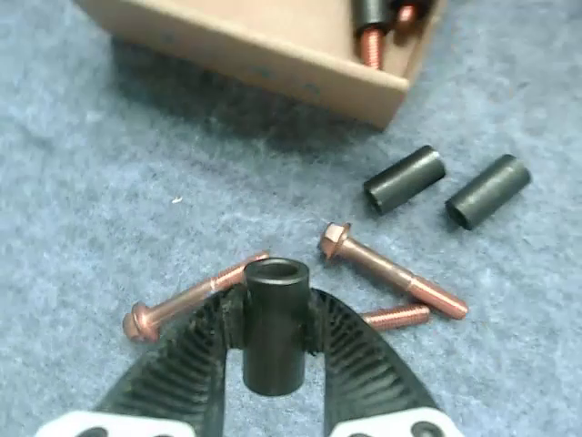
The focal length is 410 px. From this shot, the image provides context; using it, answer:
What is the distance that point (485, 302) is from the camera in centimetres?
19.2

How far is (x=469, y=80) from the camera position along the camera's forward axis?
19.7 cm

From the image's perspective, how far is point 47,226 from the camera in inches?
8.36

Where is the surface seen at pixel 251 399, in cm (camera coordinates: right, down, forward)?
(-2.4, 8.8, 20.0)

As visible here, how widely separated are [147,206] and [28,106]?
0.275 ft

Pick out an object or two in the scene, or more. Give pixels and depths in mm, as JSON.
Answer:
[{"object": "long bolt", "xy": [186, 299], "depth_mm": 195}, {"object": "black sleeve", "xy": [275, 346], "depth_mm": 112}]

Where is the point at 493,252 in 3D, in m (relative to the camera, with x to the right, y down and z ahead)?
(0.090, 0.016, 0.193)

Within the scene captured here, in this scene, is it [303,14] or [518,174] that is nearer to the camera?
[518,174]

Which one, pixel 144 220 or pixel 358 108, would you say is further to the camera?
pixel 144 220

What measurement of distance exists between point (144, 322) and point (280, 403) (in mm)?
76

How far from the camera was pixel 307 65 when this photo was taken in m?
0.155

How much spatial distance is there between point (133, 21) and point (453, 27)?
0.482 ft

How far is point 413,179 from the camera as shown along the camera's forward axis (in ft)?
0.602

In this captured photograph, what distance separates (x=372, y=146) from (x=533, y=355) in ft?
0.402

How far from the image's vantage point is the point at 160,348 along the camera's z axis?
3.70 inches

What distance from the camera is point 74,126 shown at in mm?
212

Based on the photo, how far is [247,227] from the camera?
0.204 metres

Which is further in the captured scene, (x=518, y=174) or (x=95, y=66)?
(x=95, y=66)
